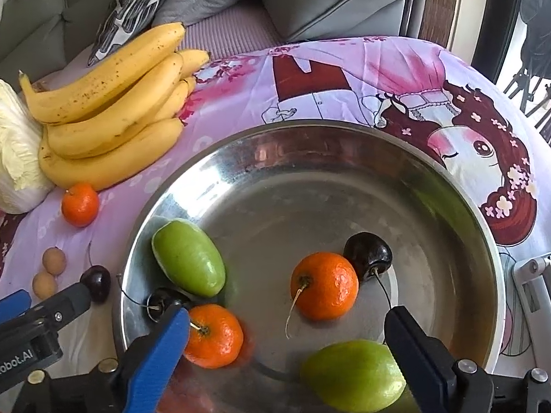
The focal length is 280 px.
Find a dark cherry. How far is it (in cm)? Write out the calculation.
Location: (369, 255)
Edge pixels: (355, 234), (381, 274)
Span in pixels = sqrt((381 - 355)**2 + (274 - 234)**2) = 48 px
Actual span ~ 2.9 cm
Depth = focal length * actual span / span in pixels = 280 * 2.9 / 48 = 16.9 cm
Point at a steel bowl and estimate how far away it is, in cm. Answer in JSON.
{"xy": [280, 193], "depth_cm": 20.8}
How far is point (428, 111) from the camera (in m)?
0.24
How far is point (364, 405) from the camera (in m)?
0.11
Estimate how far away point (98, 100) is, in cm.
20.1
